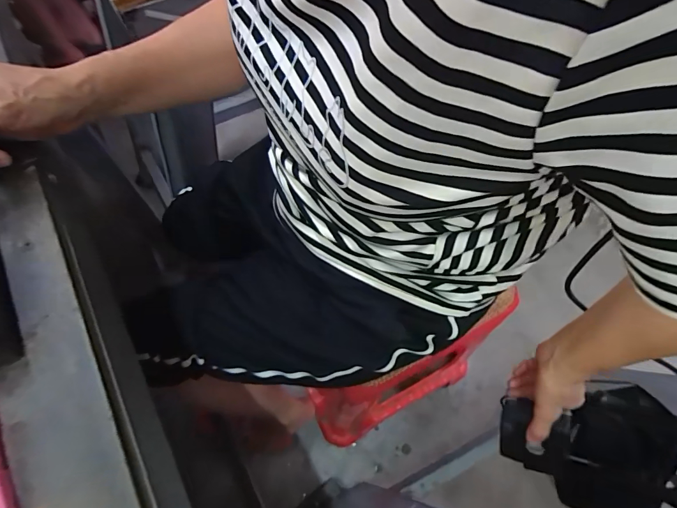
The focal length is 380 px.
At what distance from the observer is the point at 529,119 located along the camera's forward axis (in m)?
0.144

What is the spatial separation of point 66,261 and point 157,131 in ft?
1.418

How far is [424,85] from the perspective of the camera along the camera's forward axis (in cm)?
15.0

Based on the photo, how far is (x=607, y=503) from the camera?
0.467 metres

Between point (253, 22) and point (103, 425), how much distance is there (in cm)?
27.7

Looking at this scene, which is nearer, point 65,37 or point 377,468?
point 377,468

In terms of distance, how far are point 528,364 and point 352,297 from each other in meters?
0.301

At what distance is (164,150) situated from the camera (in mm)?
667

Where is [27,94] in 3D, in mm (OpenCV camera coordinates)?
(-228, -117, 276)

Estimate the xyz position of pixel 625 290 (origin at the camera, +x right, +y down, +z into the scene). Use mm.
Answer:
(245, 31, 325)

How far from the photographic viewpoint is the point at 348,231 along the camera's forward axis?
1.057 feet

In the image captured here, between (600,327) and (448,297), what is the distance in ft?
0.453

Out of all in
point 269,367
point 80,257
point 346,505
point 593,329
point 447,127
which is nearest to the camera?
point 447,127

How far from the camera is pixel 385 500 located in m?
0.663

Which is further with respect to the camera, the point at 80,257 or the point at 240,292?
the point at 240,292

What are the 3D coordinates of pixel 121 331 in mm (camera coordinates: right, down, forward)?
(-176, 63, 305)

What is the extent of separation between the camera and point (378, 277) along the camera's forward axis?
0.355 metres

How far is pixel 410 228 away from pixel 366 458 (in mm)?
733

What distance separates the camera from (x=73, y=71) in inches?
12.13

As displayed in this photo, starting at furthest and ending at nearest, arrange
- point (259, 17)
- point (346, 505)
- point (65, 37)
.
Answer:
1. point (65, 37)
2. point (346, 505)
3. point (259, 17)

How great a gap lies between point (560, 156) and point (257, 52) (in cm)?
20.4

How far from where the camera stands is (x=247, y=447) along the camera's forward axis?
81.5cm

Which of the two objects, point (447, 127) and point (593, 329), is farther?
point (593, 329)
